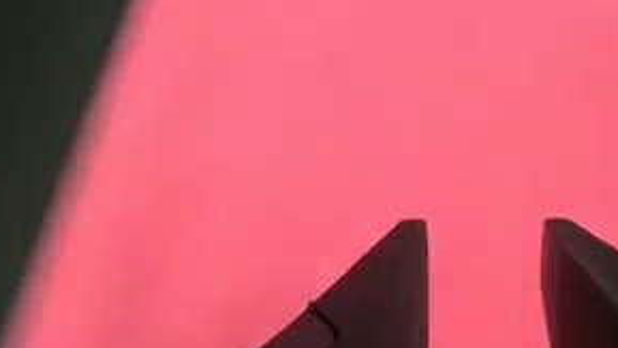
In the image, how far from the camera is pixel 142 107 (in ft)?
0.51

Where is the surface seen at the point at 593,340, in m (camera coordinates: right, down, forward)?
(0.034, 0.020, 0.079)

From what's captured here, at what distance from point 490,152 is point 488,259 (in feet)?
0.08

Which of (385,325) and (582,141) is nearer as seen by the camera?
(385,325)

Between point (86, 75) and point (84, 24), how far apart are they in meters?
0.01

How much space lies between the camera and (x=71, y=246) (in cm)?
14.7

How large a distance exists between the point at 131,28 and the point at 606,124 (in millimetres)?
112

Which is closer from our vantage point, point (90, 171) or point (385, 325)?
point (385, 325)

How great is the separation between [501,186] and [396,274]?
0.251 feet

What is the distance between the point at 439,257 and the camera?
0.485ft

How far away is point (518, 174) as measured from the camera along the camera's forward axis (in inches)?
6.02

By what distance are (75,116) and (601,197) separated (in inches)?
4.61

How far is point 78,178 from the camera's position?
0.15m

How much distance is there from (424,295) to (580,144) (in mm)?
86

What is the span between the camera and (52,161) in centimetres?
15.3

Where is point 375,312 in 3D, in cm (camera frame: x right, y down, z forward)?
(0.7, 1.5, 7.4)

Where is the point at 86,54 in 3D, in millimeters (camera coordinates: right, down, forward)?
(-48, -27, 161)

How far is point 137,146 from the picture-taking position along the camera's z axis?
15.2 centimetres

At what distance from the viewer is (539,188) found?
5.98 inches

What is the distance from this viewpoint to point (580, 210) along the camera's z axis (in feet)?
0.49
